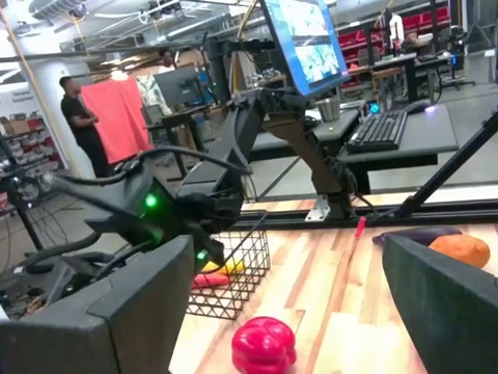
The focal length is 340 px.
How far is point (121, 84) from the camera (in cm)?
574.9
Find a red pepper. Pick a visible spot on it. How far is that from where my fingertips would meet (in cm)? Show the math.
Where the fingertips would meet: pixel (290, 249), depth: about 11.0 cm
Red pepper: pixel (264, 339), depth: about 44.0 cm
Forward = object depth - fingertip depth = 44.0 - 11.0 = 33.0 cm
Right of the fingertips: about -0.4 cm
Down from the fingertips: about 17.6 cm
Total distance = sqrt(forward^2 + right^2 + down^2) = sqrt(33.0^2 + (-0.4)^2 + 17.6^2) = 37.4 cm
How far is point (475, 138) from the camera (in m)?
0.619
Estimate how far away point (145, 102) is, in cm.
581.2
